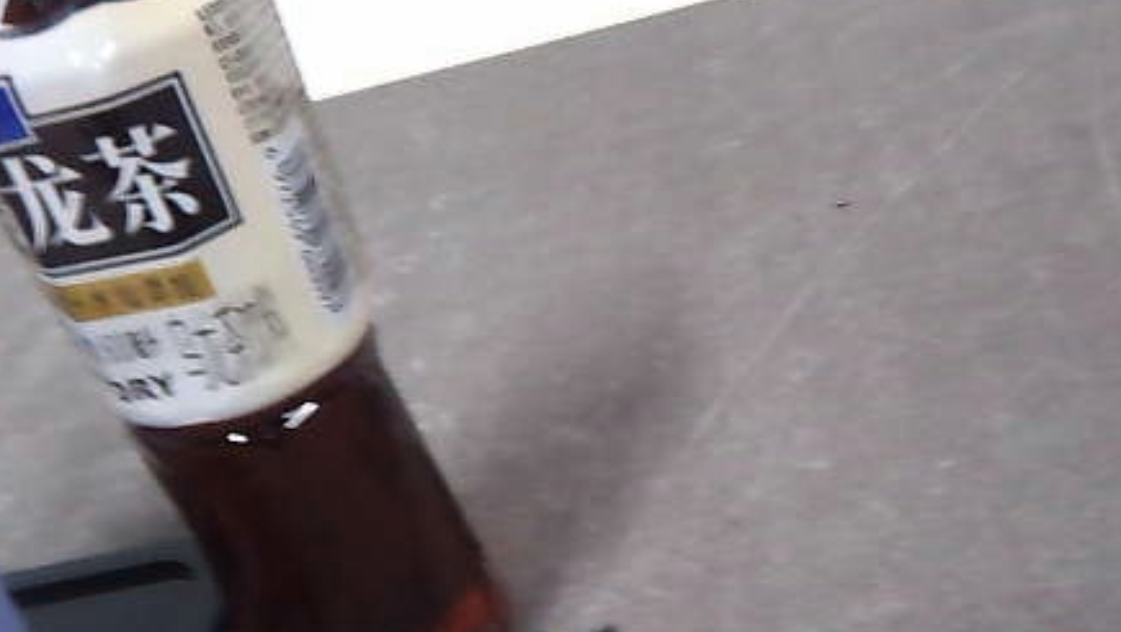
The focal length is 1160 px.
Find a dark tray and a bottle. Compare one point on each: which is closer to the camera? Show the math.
Dark tray: pixel (127, 622), depth ≈ 33.3 cm
Bottle: pixel (117, 94), depth ≈ 19.3 cm
Compare the depths: 19.3 < 33.3
Closer: bottle
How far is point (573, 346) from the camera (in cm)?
39.7
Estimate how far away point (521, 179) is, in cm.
52.5
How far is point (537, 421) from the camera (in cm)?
36.6
